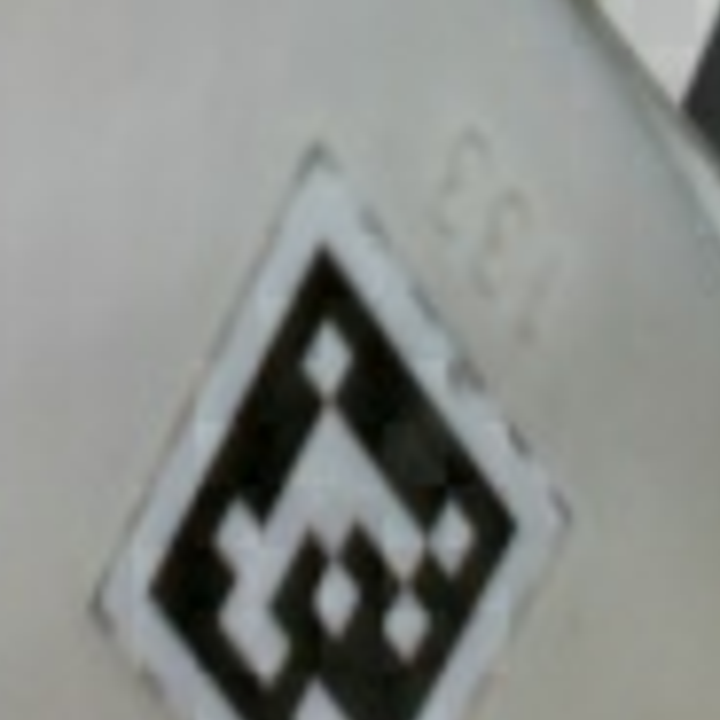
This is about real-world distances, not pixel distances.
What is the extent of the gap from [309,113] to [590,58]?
2.0 centimetres

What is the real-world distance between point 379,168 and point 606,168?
0.053 ft

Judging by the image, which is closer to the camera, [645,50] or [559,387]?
[559,387]

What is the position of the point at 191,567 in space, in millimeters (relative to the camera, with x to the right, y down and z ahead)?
(-12, 8, 89)

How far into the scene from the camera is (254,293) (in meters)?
0.086

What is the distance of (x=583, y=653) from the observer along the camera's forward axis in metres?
0.096

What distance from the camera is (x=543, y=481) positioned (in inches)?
3.65

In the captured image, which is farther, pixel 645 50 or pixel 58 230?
pixel 645 50

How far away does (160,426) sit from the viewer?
0.087 metres

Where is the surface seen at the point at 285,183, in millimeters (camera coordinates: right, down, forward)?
(-5, -7, 86)

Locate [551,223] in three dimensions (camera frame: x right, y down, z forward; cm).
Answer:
(1.4, -0.6, 8.9)

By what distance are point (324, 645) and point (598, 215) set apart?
2.7 centimetres

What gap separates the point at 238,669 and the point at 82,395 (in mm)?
16

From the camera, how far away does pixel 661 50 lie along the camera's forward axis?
0.236 m

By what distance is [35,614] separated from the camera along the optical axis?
0.089m

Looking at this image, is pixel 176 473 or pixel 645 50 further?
pixel 645 50

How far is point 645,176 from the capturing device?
0.089m

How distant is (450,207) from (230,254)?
16 mm

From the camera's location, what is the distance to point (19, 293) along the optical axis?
0.277 feet

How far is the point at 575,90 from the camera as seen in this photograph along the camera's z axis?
0.087 meters
